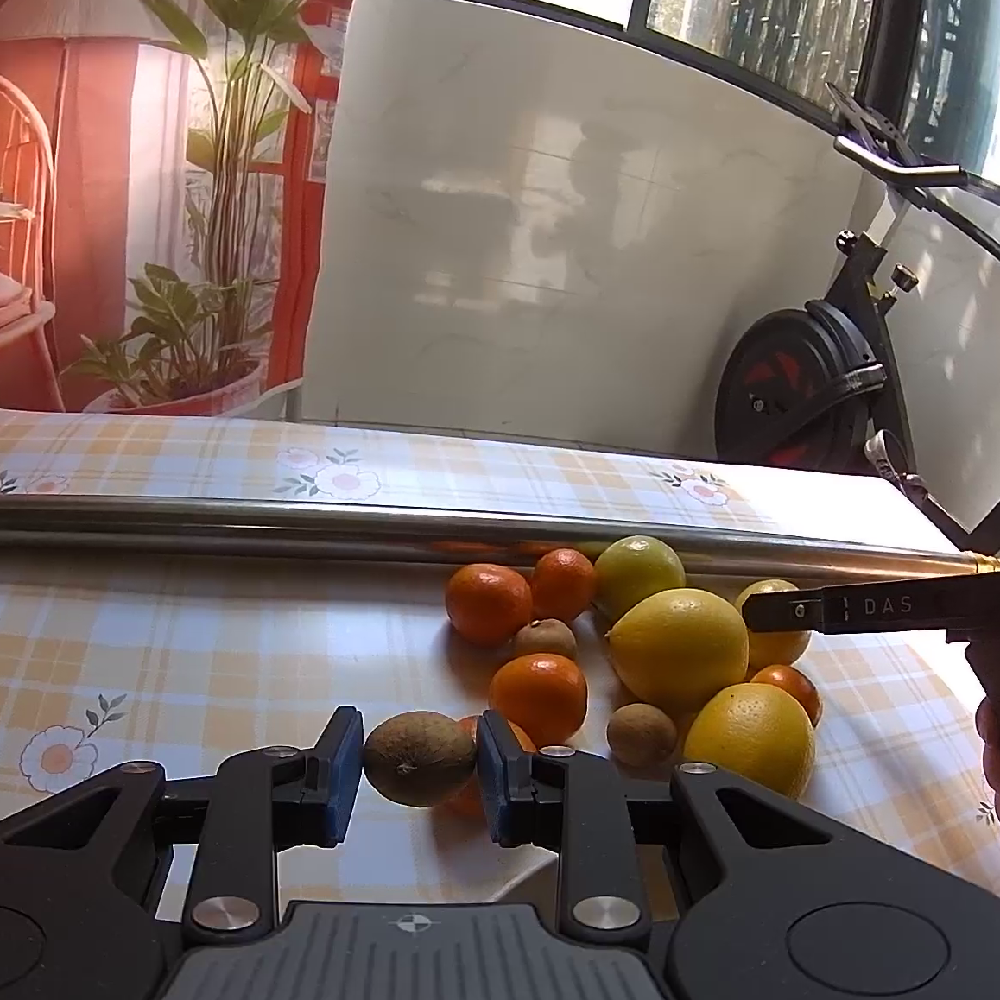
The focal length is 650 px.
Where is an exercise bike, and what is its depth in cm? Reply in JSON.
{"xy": [808, 383], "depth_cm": 108.1}
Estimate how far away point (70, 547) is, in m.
0.283
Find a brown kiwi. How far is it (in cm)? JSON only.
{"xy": [420, 757], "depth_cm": 13.1}
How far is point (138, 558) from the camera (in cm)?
29.6
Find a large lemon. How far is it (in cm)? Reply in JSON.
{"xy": [680, 649], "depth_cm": 24.7}
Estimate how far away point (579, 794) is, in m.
0.090
